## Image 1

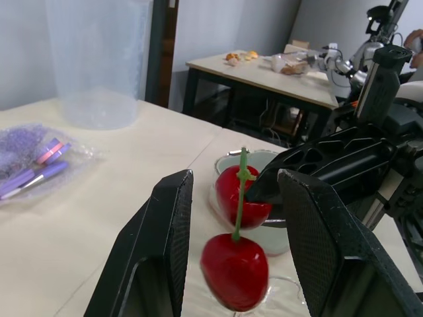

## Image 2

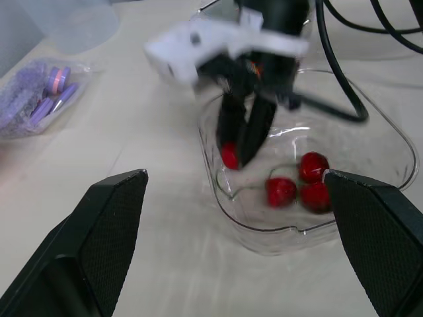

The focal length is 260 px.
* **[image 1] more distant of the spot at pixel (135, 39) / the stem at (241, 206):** the spot at pixel (135, 39)
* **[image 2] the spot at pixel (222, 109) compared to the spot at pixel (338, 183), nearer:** the spot at pixel (338, 183)
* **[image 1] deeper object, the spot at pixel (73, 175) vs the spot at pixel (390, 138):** the spot at pixel (73, 175)
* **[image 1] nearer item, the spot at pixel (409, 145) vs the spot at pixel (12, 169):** the spot at pixel (409, 145)
